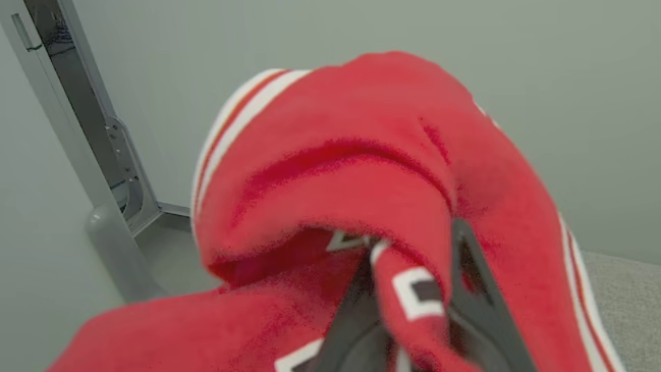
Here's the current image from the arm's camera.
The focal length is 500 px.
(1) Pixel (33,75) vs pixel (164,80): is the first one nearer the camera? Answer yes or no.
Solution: Yes.
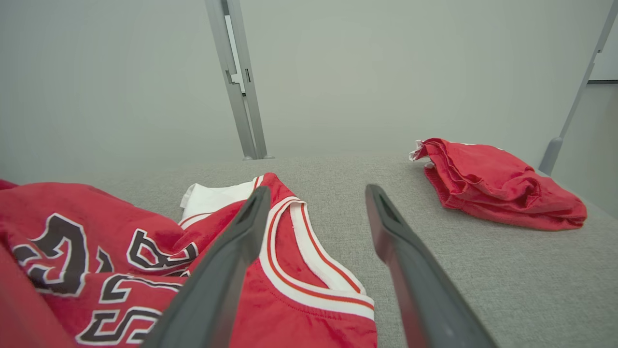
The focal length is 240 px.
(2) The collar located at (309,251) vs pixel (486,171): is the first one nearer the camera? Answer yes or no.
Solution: Yes.
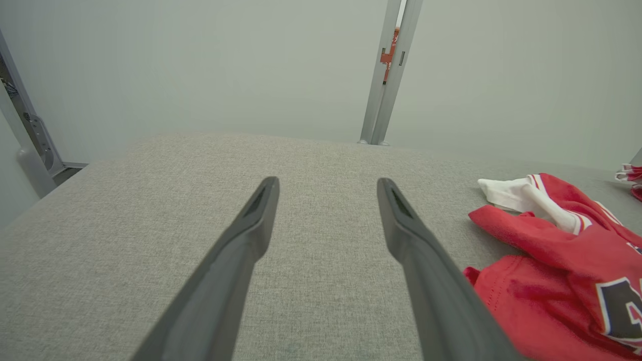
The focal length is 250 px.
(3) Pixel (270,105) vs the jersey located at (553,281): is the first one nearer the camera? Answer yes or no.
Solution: No.
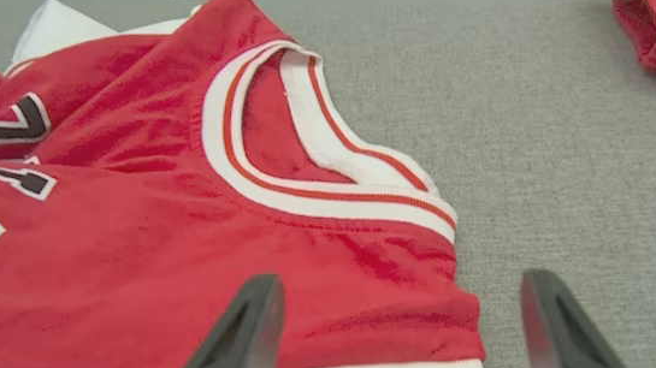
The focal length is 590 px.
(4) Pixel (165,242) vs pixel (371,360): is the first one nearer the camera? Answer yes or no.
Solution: No.
